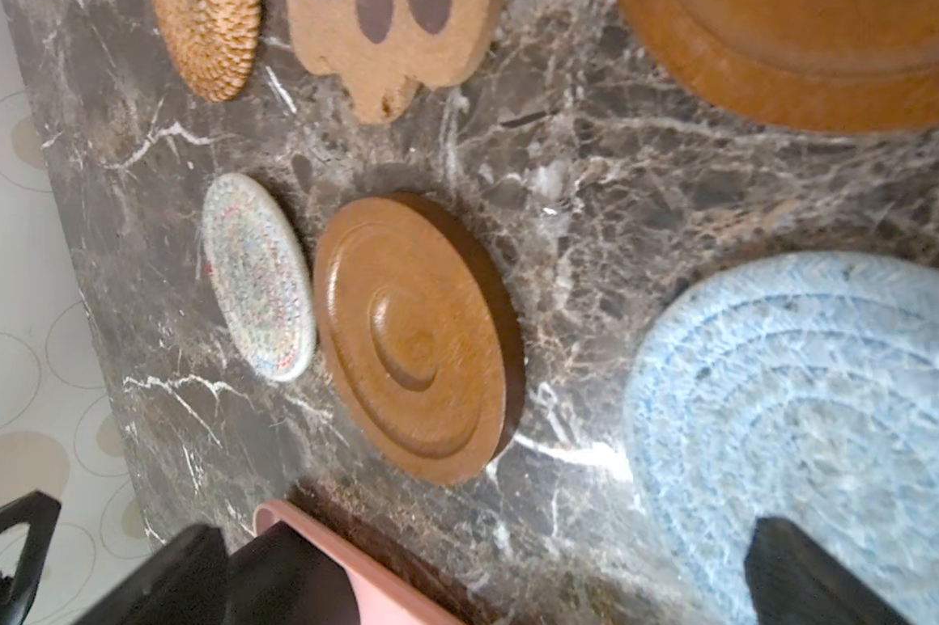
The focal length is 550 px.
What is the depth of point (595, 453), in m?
0.17
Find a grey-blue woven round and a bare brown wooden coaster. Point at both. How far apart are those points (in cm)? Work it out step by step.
Grey-blue woven round: pixel (848, 394), depth ≈ 11.7 cm
Bare brown wooden coaster: pixel (417, 320), depth ≈ 20.8 cm
Gap in the image plane ≈ 10.5 cm
Depth gap = 20.8 - 11.7 = 9.1 cm
Total distance = √(gap in the image plane² + depth gap²) = √(10.5² + 9.1²) = 13.9 cm
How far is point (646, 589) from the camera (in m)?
0.17
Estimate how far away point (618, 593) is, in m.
0.18
